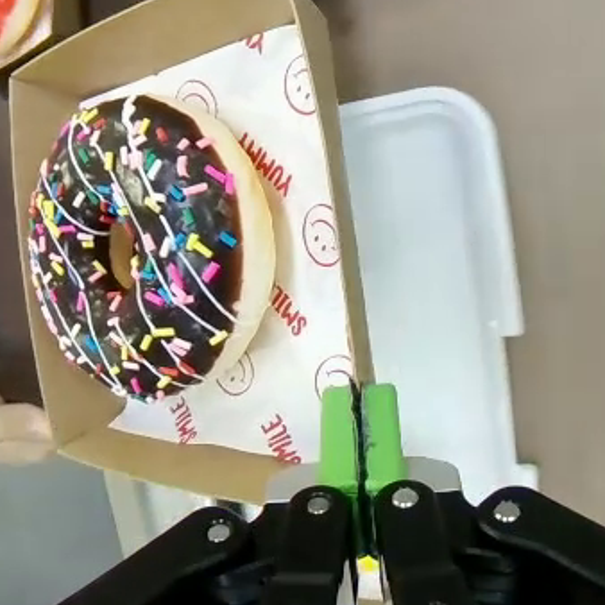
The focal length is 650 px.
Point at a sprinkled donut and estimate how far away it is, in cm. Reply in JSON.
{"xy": [151, 237], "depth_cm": 17.1}
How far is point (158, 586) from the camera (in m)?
0.085
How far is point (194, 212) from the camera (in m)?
0.166
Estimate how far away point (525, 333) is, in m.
0.456
